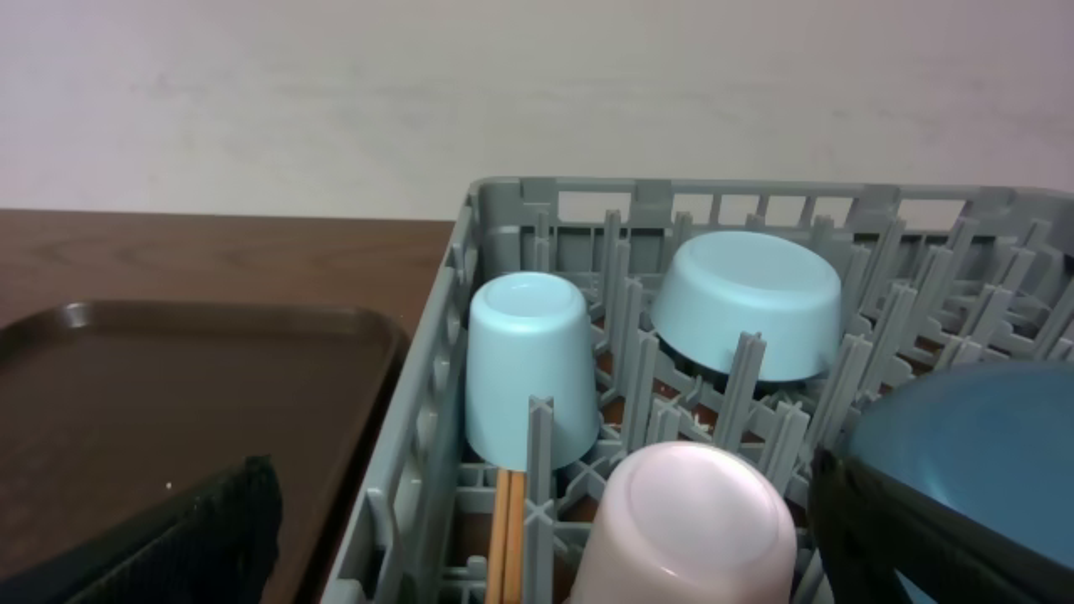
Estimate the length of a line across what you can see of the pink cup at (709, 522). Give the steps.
True span: about 5.8 cm
Endpoints: (594, 522), (791, 522)
Span in the image = 791 - 594 = 197 px
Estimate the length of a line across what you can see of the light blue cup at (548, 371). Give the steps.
True span: about 6.3 cm
Endpoints: (467, 371), (593, 371)
Span in the image = 593 - 467 = 126 px
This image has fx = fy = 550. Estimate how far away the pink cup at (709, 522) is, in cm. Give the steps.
Depth = focal length * true span / span in the image = 550 * 5.8 / 197 = 16.2 cm
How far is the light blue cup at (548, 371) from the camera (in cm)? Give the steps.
Depth = focal length * true span / span in the image = 550 * 6.3 / 126 = 27.5 cm
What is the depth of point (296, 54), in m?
0.541
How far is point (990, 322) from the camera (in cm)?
37.2
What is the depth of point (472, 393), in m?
0.277
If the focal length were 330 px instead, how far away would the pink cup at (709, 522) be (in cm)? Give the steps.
Depth = focal length * true span / span in the image = 330 * 5.8 / 197 = 9.7 cm
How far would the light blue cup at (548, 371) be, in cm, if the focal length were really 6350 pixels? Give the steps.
Depth = focal length * true span / span in the image = 6350 * 6.3 / 126 = 317.5 cm
